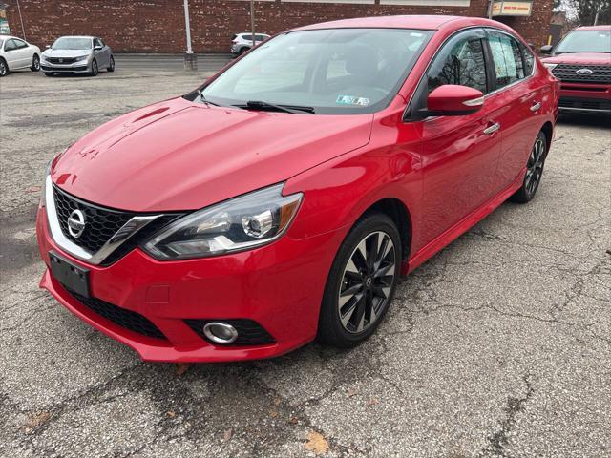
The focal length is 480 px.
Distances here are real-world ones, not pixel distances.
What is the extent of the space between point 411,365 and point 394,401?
0.29 m

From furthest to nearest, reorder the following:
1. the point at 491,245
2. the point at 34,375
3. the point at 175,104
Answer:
the point at 491,245 → the point at 175,104 → the point at 34,375

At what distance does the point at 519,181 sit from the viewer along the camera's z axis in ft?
14.4

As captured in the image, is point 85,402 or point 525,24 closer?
point 85,402

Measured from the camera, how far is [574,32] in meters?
9.87

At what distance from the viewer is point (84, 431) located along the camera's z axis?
6.61 ft

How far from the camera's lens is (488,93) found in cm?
347

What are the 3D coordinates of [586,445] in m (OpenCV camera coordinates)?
(1.15, 0.88, 1.97)

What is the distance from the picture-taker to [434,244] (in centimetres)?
310

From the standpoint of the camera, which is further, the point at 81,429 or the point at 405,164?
the point at 405,164

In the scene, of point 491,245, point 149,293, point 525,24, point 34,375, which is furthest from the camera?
point 525,24

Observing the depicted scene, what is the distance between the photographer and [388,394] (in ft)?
7.35

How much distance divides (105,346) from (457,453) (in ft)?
5.86

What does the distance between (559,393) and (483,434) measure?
51 centimetres

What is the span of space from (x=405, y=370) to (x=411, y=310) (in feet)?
1.94

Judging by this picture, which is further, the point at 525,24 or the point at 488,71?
the point at 525,24

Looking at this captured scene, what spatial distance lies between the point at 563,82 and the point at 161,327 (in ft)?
29.3

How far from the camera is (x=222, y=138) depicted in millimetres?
2393

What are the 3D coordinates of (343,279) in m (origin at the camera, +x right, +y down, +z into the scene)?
(0.18, 0.24, 2.29)

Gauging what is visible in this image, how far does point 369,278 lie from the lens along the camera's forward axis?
98.1 inches

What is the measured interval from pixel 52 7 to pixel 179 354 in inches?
1217

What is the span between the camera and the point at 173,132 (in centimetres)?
255

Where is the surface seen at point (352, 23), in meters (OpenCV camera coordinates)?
(0.34, -1.46, 3.45)
